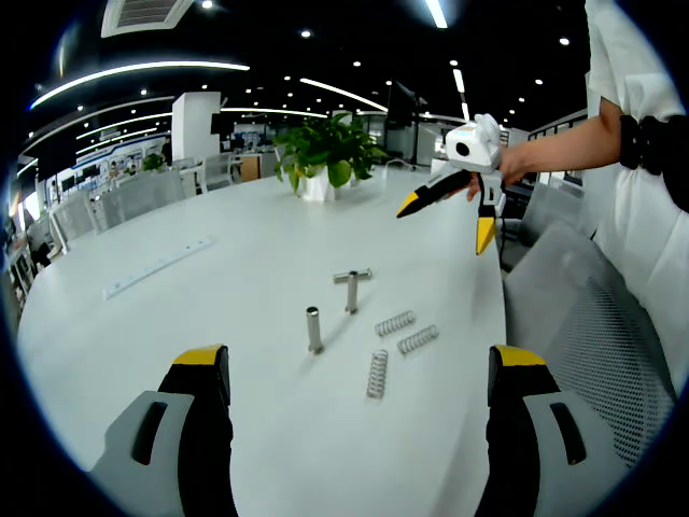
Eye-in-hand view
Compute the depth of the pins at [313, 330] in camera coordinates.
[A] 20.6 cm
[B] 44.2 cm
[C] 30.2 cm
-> A
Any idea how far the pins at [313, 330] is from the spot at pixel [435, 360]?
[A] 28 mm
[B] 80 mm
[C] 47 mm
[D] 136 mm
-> D
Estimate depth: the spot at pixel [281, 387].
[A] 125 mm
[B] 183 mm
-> B
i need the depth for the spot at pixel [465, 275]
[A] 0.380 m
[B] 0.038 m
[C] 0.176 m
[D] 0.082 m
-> A
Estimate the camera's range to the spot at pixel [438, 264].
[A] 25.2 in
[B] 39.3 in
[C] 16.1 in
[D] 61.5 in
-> C
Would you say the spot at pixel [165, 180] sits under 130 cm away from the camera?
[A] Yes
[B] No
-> A
